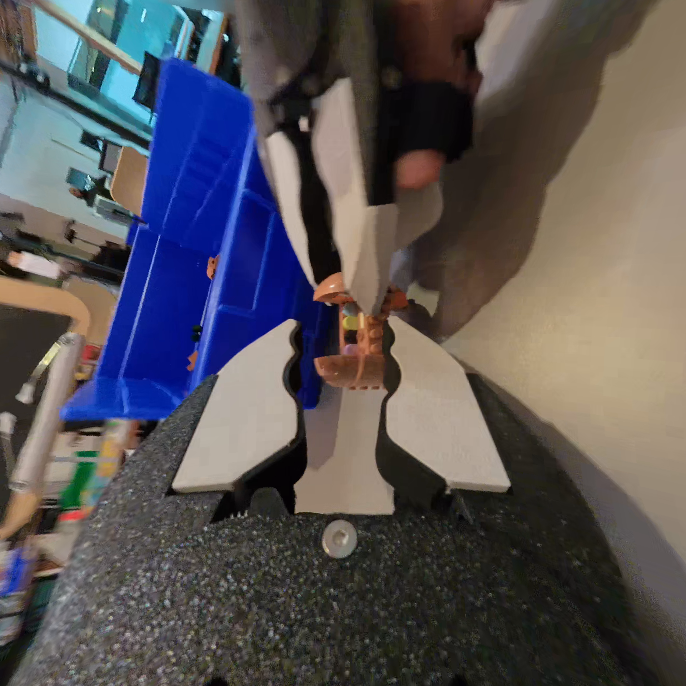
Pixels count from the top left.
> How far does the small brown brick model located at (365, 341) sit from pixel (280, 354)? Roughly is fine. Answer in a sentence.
Going straight from pixel (280, 354) to the small brown brick model located at (365, 341) covers 6 centimeters.
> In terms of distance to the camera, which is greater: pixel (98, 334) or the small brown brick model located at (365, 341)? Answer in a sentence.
Checking pixel (98, 334) against the small brown brick model located at (365, 341), the farther from the camera turns out to be pixel (98, 334).
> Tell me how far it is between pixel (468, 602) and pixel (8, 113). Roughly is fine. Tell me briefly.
Straight-line distance, pixel (468, 602) to pixel (8, 113): 823 centimeters.
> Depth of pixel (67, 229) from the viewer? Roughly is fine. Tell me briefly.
The distance from the camera to pixel (67, 229) is 339 centimeters.
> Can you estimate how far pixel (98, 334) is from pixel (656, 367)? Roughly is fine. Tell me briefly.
Pixel (656, 367) and pixel (98, 334) are 194 centimeters apart.
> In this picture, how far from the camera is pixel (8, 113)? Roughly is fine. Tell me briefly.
Pixel (8, 113) is at a depth of 476 centimeters.
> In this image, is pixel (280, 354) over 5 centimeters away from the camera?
yes
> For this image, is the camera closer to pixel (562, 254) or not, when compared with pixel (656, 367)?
no
